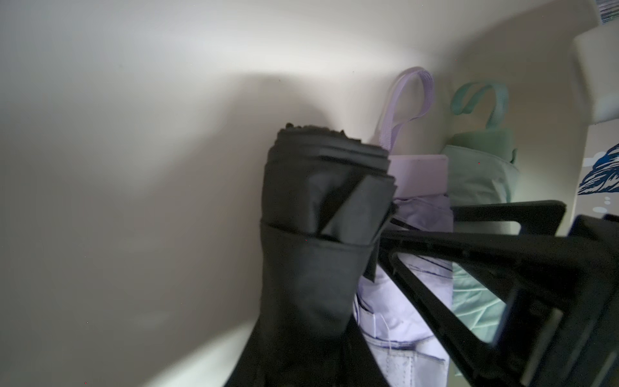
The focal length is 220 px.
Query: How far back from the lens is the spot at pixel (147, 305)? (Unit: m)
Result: 0.08
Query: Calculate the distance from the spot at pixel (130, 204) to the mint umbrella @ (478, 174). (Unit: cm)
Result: 19
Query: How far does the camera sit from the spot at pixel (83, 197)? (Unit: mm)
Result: 64
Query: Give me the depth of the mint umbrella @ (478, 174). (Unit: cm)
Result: 15
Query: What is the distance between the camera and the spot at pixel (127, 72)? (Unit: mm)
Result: 64
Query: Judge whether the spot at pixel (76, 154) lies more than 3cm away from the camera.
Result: Yes
